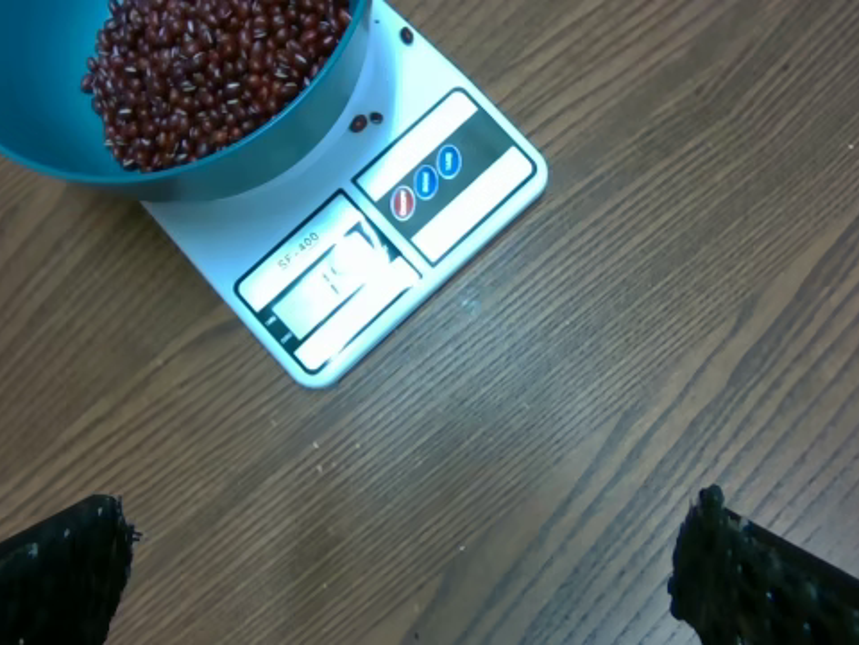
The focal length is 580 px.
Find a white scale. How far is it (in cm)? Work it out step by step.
Position in the image: (328, 249)
Edges: (227, 304), (473, 85)
Size in pixels = √((473 - 227)² + (304 - 85)²) = 329 px
Real size ≈ 15.2 cm
Depth = focal length · real size / size in pixels = 580 · 15.2 / 329 = 26.8 cm
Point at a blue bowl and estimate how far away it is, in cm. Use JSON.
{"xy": [9, 47], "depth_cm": 23.3}
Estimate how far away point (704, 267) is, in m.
0.27
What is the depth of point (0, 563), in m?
0.07
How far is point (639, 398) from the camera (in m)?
0.26
